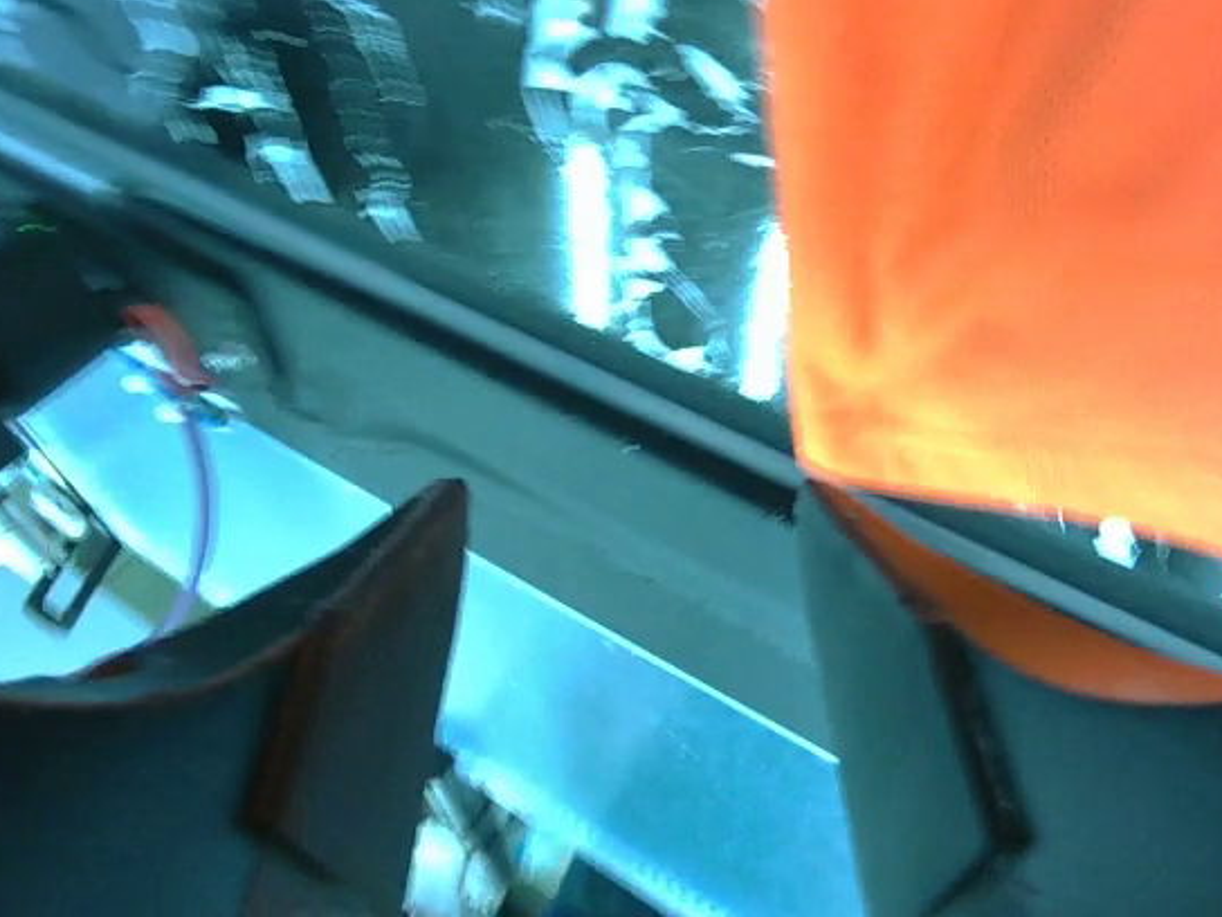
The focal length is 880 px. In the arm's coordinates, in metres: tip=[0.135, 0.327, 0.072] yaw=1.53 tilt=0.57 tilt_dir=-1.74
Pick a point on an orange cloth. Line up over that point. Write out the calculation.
Orange cloth: at (1059, 52)
Going straight down, the gripper lands at: (791, 297)
Error right in the image ≈ 0.035 m
Error up in the image ≈ 0.062 m
Image right, in the arm's axes = (cos(yaw), sin(yaw)) = (cos(1.53), sin(1.53)) = (0.041, 0.999)
Image up, in the arm's axes = (-sin(yaw), cos(yaw)) = (-0.999, 0.041)
Move = error right × image right + error up × image up = 0.035 × (0.041, 0.999) + 0.062 × (-0.999, 0.041) = (-0.061, 0.038) m
Target = tip + move = (0.135, 0.327) + (-0.061, 0.038) = (0.074, 0.365) m
Distance to move = √((-0.061)² + 0.038²) = 0.072 m
Lined up before moving (within 0.02 m)? 0.072 ≥ 0.02, so no
